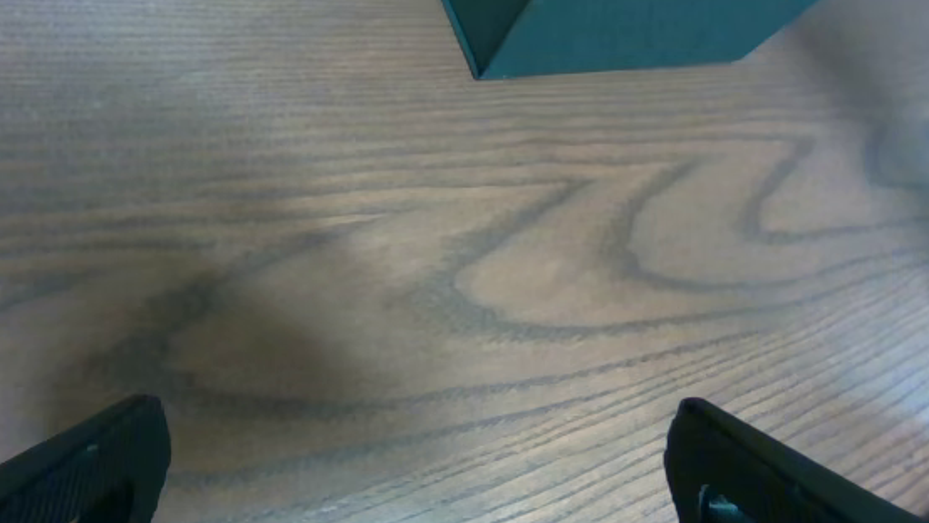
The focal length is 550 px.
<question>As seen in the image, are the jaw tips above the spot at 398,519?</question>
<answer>Yes.</answer>
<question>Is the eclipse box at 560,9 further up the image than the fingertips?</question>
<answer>Yes.</answer>
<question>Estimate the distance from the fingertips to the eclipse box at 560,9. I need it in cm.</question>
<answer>It measures 20.8 centimetres.</answer>
